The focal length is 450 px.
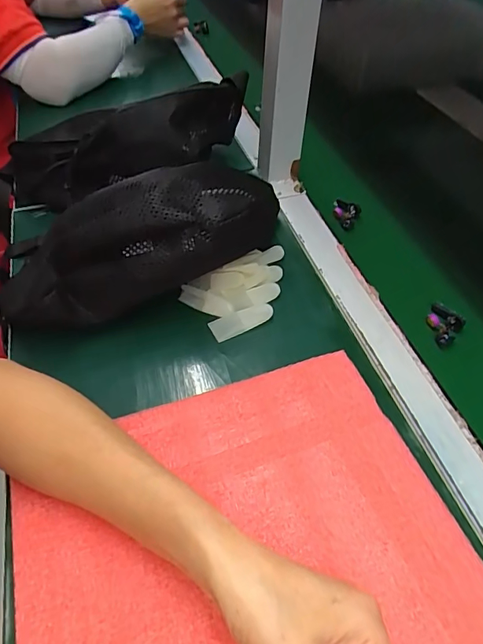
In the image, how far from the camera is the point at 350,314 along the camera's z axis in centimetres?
42.0

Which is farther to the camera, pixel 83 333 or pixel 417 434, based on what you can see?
pixel 83 333

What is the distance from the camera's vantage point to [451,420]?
1.141 feet

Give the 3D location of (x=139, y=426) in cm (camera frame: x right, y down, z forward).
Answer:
(-7.6, 7.8, 33.5)

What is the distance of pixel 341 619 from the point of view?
0.209 metres

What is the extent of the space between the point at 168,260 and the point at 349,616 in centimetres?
27.5

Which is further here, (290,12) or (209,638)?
(290,12)

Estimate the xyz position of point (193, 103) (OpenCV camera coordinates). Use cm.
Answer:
(-5.1, -23.6, 48.7)

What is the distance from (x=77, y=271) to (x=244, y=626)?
0.905ft

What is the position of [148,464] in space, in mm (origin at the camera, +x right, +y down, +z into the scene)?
(-55, 83, 263)

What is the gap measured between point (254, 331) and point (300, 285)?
0.236ft

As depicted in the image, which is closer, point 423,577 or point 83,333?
point 423,577

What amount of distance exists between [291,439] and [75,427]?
15.0 centimetres

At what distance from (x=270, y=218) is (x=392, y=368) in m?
0.174

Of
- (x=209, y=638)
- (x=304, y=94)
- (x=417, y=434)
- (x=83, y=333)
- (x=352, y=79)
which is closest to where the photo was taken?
(x=209, y=638)

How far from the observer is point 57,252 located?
0.358 meters

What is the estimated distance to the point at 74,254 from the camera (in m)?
0.360

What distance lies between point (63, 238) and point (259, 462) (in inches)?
9.16

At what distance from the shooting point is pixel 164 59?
0.784 m

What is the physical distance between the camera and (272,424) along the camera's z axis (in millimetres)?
335

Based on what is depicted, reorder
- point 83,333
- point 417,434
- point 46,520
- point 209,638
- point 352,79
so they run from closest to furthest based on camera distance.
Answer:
1. point 209,638
2. point 46,520
3. point 417,434
4. point 83,333
5. point 352,79

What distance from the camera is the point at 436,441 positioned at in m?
0.337

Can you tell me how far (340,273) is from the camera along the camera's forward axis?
0.450 m
